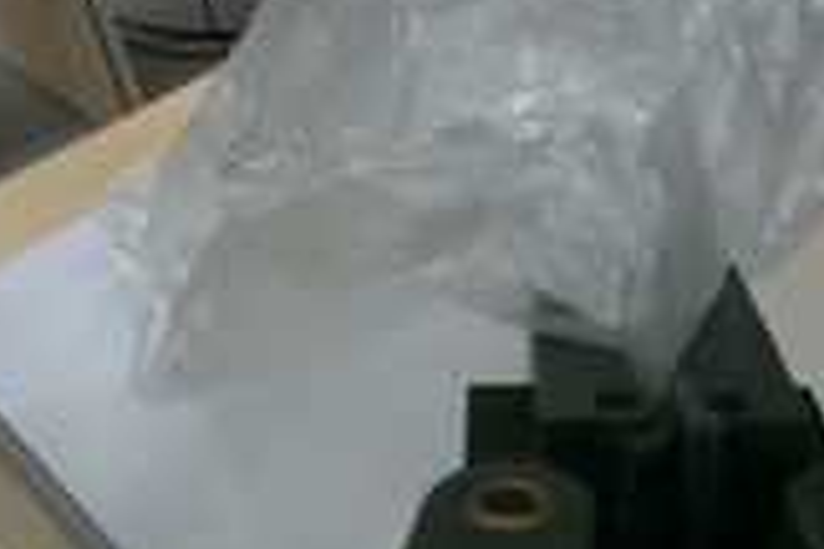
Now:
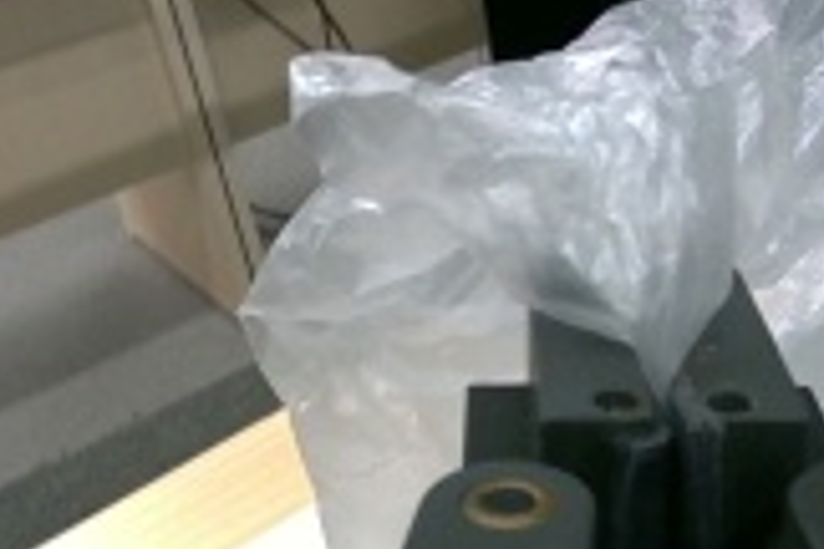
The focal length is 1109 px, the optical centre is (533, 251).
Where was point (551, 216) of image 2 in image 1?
moved
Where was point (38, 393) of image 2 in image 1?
out of view
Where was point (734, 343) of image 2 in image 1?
on the gripper
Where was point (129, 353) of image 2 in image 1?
out of view
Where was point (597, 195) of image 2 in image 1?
moved
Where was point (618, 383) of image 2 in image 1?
on the gripper
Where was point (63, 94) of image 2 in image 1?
out of view
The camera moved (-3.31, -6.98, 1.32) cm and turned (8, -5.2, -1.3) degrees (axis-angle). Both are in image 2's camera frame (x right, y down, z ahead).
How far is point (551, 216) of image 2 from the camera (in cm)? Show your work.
Same point in image 1: it moved, so can't triangulate
Depth ~ 11.4 cm
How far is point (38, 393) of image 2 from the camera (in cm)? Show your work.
Same point in image 1: out of view, so can't triangulate
Depth ~ 186.7 cm
